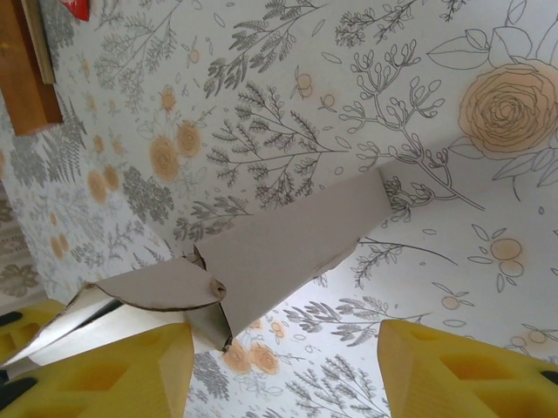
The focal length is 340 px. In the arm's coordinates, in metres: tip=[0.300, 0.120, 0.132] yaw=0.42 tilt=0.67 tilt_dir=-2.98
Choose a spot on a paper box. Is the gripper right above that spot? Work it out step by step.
Paper box: at (247, 269)
Spot straight below the gripper: (417, 223)
Offset right in the picture ≈ -0.015 m
Offset up in the picture ≈ 0.016 m (measured parallel to the ground, though from here the point appears below the landing spot)
Picture right, in the arm's axes = (cos(yaw), sin(yaw)) = (cos(0.42), sin(0.42)) = (0.913, 0.408)
Picture up, in the arm's axes = (-sin(yaw), cos(yaw)) = (-0.408, 0.913)
Move = offset right × picture right + offset up × picture up = -0.015 × (0.913, 0.408) + 0.016 × (-0.408, 0.913) = (-0.020, 0.008) m
Goal = tip + move = (0.300, 0.120) + (-0.020, 0.008) = (0.280, 0.128) m
Distance to move = √((-0.020)² + 0.008²) = 0.022 m
Lined up (within 0.02 m)? 0.022 ≥ 0.02, so no
